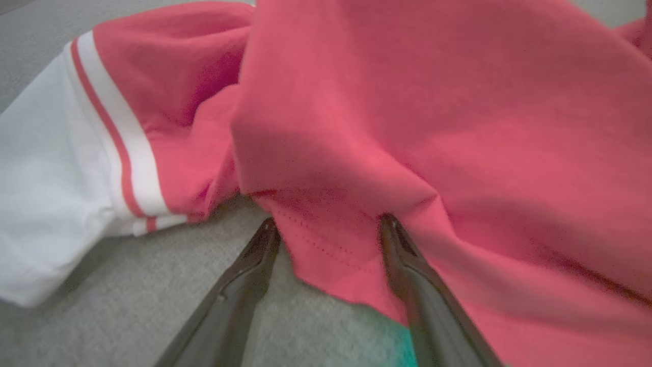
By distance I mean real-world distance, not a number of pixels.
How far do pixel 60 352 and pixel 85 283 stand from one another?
25 mm

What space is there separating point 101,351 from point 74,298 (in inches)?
1.05

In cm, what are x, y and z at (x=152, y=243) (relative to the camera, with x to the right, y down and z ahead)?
(-7.1, 1.6, 10.2)

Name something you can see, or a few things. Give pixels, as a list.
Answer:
- red hem [326,239]

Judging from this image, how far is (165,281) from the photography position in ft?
0.315

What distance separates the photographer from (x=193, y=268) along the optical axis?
0.319ft

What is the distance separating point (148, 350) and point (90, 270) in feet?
0.141

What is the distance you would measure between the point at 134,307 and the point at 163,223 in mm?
33

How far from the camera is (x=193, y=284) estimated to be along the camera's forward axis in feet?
0.311

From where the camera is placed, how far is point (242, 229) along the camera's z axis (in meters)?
0.105

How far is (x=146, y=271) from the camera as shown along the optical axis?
9.7cm

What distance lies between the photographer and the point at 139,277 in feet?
0.317

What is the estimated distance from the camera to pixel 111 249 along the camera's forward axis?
0.329ft

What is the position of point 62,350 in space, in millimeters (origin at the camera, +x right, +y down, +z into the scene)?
(-97, 54, 86)

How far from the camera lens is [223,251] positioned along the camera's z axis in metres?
0.101
